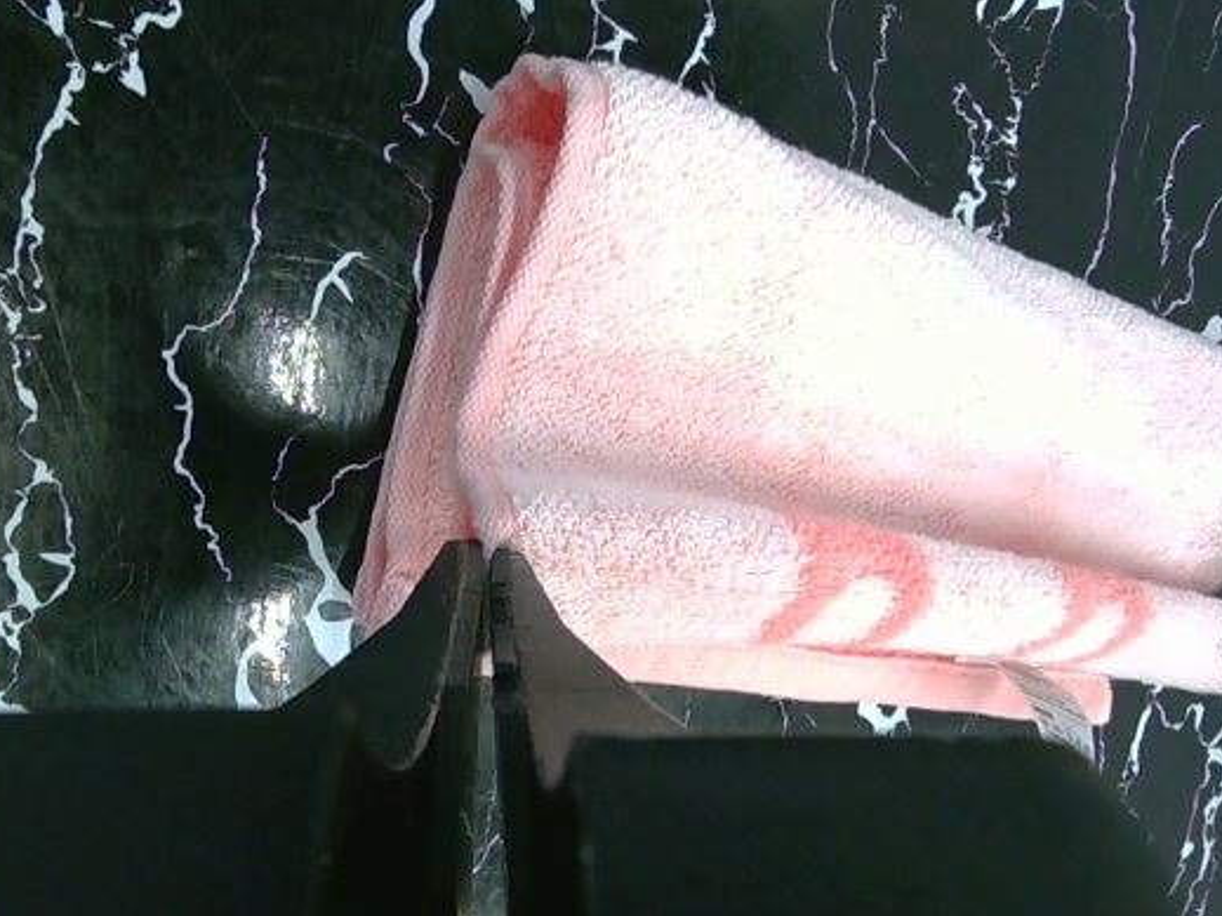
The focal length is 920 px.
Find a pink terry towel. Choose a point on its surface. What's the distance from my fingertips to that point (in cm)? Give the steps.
Where the fingertips would meet: at (488, 577), depth ≈ 14.9 cm
Pink terry towel: at (804, 443), depth ≈ 19.3 cm
Ahead = object depth - fingertip depth = 19.3 - 14.9 = 4.4 cm
Right of the fingertips ≈ 6.6 cm
Down from the fingertips ≈ -2.2 cm
Distance = sqrt(ahead^2 + right^2 + down^2) = sqrt(4.4^2 + 6.6^2 + (-2.2)^2) = 8.2 cm
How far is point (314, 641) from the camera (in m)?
0.186
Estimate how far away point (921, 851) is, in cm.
3.1
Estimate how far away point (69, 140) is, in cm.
15.0
